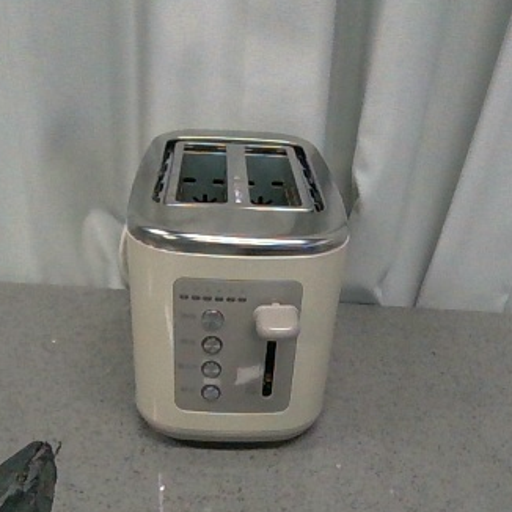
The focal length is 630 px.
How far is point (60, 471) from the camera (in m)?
0.464
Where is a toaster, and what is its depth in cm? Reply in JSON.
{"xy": [236, 239], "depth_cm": 38.8}
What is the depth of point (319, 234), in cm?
40.0
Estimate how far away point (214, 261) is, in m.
0.393
